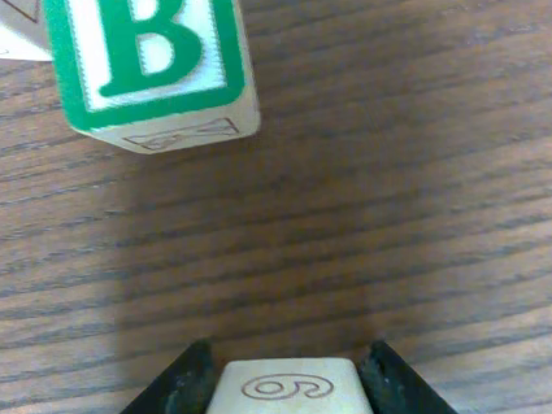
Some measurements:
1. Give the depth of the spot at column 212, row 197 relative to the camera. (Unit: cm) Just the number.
9.8
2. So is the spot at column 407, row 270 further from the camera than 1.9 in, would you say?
yep
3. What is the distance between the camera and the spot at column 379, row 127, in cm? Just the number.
9.6
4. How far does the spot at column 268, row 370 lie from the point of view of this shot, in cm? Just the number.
8.6
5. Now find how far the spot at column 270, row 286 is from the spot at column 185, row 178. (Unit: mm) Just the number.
32
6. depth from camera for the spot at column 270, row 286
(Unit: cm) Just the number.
9.7
